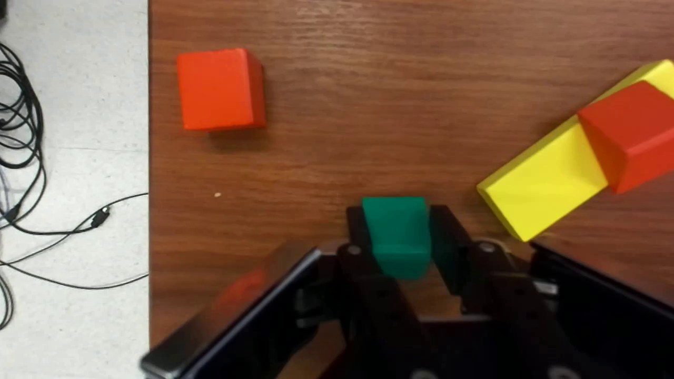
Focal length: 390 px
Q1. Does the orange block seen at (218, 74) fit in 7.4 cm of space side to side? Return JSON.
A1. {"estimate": true}

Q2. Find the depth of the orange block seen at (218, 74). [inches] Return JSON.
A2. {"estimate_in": 6.0}

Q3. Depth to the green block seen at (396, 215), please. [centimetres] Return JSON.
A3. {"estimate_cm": 17.5}

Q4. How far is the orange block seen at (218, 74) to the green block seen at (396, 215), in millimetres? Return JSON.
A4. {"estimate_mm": 96}

